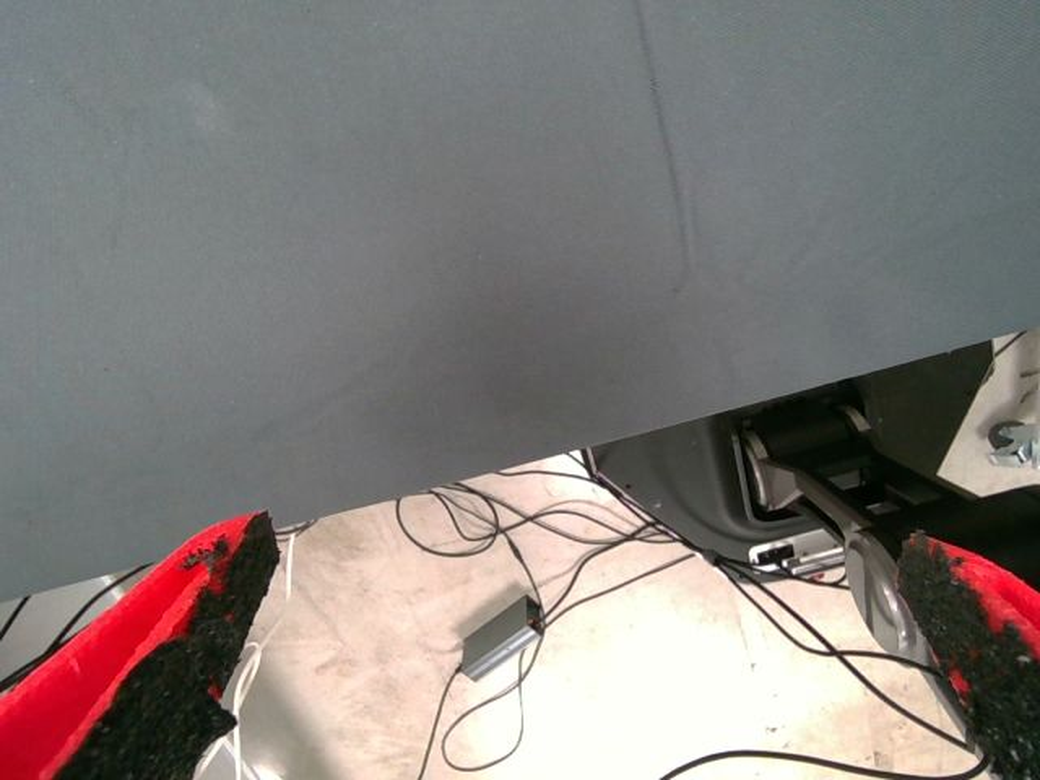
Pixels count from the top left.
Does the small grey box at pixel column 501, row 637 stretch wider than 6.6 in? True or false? False
